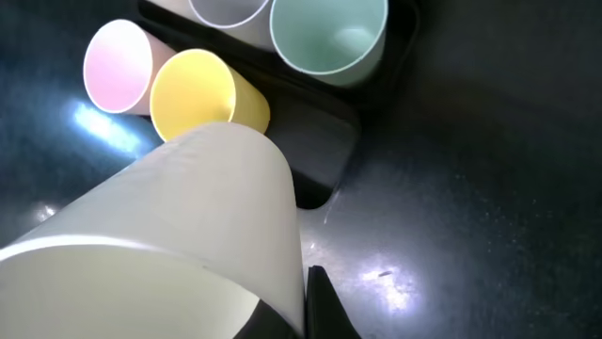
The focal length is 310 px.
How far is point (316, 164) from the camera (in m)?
0.273
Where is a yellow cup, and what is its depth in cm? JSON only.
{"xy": [201, 93], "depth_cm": 24.9}
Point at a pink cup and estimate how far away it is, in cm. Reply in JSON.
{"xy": [128, 55], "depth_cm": 26.9}
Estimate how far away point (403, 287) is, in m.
0.252
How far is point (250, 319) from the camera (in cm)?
6.7
